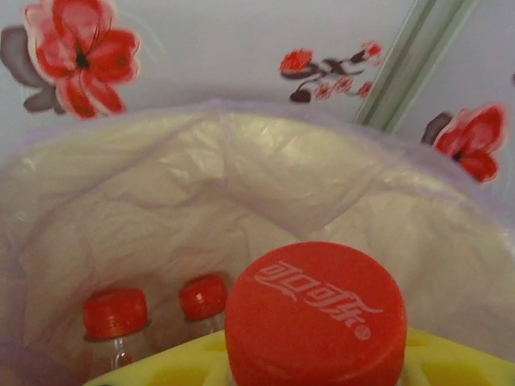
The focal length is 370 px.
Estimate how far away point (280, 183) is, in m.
0.193
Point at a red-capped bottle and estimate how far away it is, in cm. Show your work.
Position in the image: (316, 324)
Opposite edges: (225, 333), (406, 333)
Size in pixels = 406 − 225 = 181 px
Physical size ≈ 3.0 cm
Depth = focal length × physical size ÷ size in pixels = 370 × 3.0 ÷ 181 = 6.1 cm
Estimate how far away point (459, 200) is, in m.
0.187
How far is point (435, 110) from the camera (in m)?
0.361
